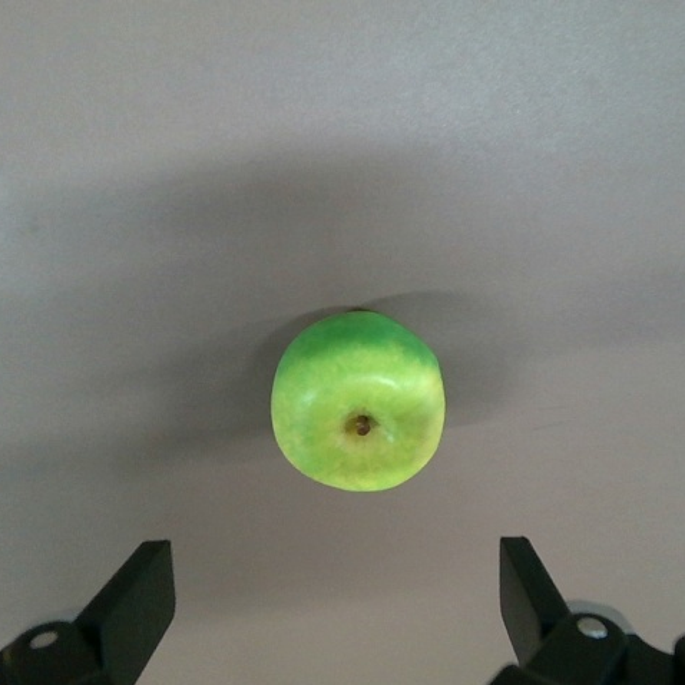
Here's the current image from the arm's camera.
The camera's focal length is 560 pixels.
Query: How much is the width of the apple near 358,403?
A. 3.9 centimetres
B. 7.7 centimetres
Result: B.
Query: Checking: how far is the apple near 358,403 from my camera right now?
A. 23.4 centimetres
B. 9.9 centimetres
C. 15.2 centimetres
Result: A.
